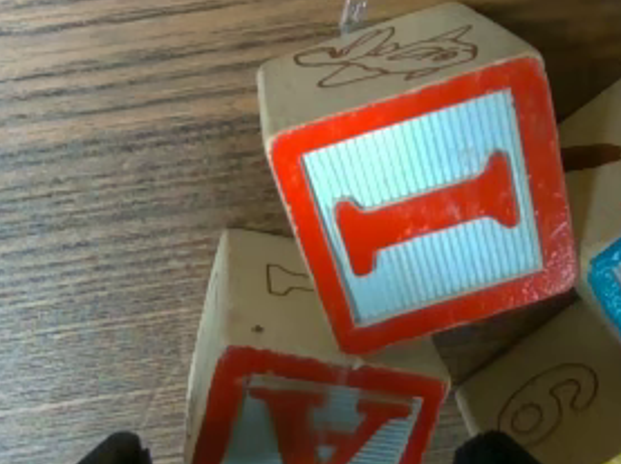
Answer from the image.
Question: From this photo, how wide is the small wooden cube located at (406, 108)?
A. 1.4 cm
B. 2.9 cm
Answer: B

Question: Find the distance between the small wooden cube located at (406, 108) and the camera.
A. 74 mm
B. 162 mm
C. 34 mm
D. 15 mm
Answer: A

